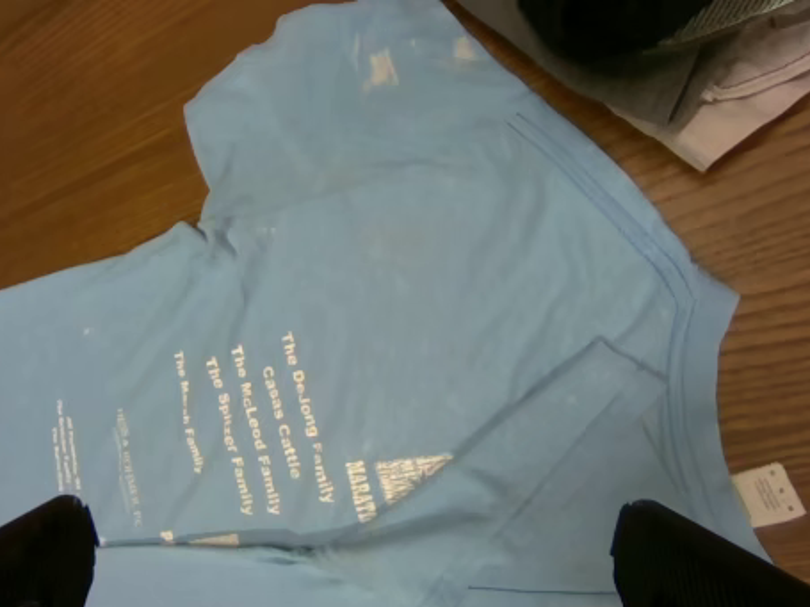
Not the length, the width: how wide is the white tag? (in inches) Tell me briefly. I'd estimate 0.9 inches.
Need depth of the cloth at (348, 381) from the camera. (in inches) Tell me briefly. Around 14.3 inches.
